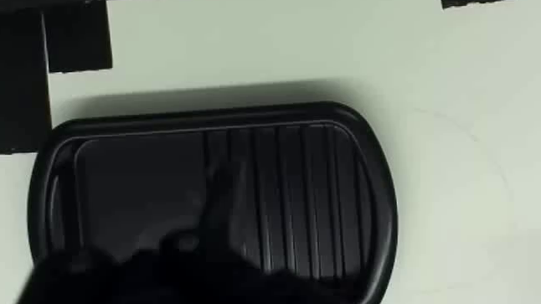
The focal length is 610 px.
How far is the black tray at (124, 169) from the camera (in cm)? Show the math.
Real size ~ 25.8 cm
Opposite edges: (38, 156), (396, 217)
Size in the image = sqrt((396 - 38)**2 + (217 - 156)**2) = 363 px
Depth = focal length * real size / size in the image = 610 * 25.8 / 363 = 43.4 cm
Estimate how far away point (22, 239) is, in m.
0.472
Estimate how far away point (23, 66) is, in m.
0.468
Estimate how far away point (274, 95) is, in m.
0.448
